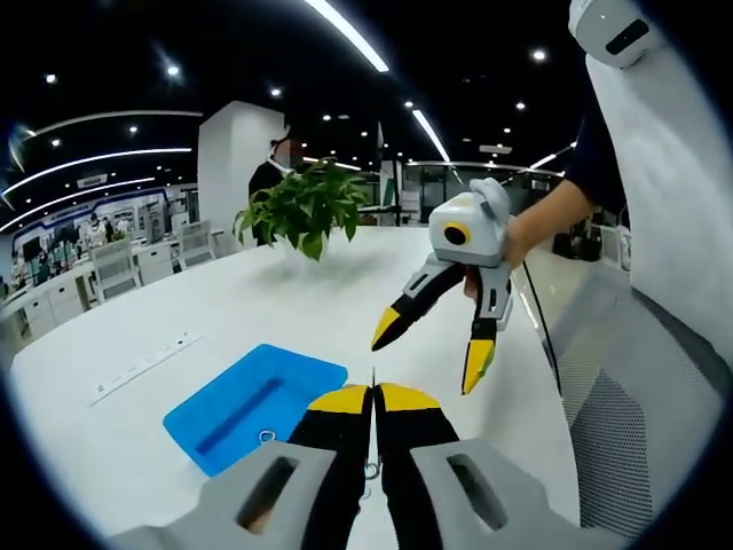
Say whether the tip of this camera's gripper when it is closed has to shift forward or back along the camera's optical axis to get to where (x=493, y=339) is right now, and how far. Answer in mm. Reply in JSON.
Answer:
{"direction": "forward", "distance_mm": 70}

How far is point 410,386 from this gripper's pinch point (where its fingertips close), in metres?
0.18

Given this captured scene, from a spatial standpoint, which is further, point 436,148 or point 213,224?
point 436,148

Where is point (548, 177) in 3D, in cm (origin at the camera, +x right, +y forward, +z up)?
(439.6, 446.8, 245.6)

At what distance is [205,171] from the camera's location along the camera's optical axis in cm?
283.1

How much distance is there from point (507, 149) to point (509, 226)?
6.24m

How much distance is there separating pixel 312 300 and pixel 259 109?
150.58 inches

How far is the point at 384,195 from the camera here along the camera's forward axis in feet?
6.92

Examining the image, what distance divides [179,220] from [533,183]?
7.19m

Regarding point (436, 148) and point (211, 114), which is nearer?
point (211, 114)

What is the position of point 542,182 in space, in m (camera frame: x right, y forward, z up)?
(4.211, 4.549, 2.289)

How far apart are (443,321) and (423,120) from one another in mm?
4689

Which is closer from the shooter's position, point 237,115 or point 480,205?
point 480,205

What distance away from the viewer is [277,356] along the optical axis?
26.3 centimetres

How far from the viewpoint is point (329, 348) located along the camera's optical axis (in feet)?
1.17

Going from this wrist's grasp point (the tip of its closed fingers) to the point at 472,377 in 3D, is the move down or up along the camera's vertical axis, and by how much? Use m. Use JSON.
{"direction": "down", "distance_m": 0.024}

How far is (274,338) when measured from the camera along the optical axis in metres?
0.38

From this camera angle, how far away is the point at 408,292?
26.5 cm

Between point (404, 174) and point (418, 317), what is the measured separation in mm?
5900

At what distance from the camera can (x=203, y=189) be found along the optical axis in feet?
9.60

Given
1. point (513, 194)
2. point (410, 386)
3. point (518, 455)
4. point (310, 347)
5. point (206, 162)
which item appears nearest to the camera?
point (518, 455)

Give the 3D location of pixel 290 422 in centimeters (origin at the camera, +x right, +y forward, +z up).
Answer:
(-8.6, 21.2, -15.6)

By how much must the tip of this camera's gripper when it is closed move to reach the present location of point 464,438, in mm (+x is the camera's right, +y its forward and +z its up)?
(89, 73, -104)

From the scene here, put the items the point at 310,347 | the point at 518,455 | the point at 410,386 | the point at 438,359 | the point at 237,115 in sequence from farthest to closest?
the point at 237,115 → the point at 310,347 → the point at 438,359 → the point at 410,386 → the point at 518,455

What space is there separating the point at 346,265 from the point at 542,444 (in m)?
0.74

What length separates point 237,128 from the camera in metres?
2.56

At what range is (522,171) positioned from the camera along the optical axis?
473.6 centimetres
